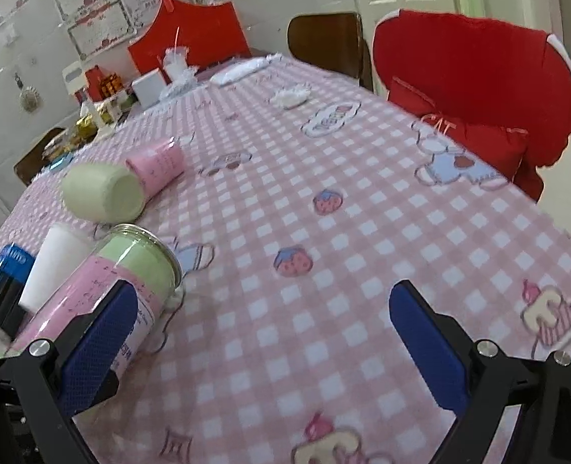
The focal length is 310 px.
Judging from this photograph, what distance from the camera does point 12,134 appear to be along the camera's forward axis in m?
0.985

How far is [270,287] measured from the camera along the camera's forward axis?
21.6 cm

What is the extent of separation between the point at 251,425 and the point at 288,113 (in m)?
0.391

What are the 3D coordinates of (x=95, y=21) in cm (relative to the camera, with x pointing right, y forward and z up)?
(-75.8, 86.1, 83.0)

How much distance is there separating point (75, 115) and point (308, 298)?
1.378 metres

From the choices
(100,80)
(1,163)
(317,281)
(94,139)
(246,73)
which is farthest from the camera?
(1,163)

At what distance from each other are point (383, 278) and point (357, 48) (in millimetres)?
632

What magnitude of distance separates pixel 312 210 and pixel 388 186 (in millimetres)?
69

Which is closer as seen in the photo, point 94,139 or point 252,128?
point 252,128

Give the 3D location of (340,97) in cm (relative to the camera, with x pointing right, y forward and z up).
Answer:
(8.2, 41.1, 18.9)

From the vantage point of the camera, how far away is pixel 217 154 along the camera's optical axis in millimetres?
392

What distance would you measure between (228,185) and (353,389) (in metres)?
0.244

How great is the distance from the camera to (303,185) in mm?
289

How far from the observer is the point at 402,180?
0.833ft

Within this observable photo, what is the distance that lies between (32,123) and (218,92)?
1.068 metres

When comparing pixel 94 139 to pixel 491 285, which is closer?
pixel 491 285

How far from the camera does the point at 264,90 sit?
53.8 centimetres

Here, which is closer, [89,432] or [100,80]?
[89,432]

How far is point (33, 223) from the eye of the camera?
0.453 metres

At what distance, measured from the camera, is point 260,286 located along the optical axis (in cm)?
21.9

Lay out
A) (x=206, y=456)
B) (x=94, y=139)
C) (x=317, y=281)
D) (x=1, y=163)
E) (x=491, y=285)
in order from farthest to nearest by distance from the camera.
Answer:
1. (x=1, y=163)
2. (x=94, y=139)
3. (x=317, y=281)
4. (x=491, y=285)
5. (x=206, y=456)

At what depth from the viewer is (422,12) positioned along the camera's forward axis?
0.420 m

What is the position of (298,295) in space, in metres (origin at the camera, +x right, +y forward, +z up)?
(0.009, 0.205, -0.042)
